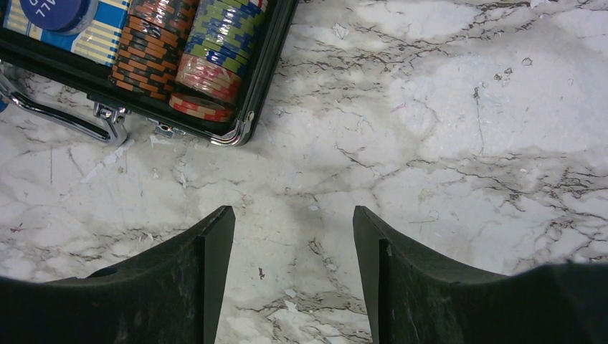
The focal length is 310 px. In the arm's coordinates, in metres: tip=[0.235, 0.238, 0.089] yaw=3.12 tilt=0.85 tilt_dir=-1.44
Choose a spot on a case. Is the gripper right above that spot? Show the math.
Case: at (30, 54)
Spot straight below the gripper: (317, 196)
Gap right in the image ≈ -0.182 m
Gap up in the image ≈ 0.097 m
Image right, in the arm's axes = (cos(yaw), sin(yaw)) = (cos(3.12), sin(3.12)) = (-1.000, 0.022)
Image up, in the arm's axes = (-sin(yaw), cos(yaw)) = (-0.022, -1.000)
Move = gap right × image right + gap up × image up = -0.182 × (-1.000, 0.022) + 0.097 × (-0.022, -1.000) = (0.180, -0.101) m
Target = tip + move = (0.235, 0.238) + (0.180, -0.101) = (0.415, 0.137) m
Distance to move = √(0.180² + (-0.101)²) = 0.206 m
Lined up (within 0.02 m)? 0.206 ≥ 0.02, so no
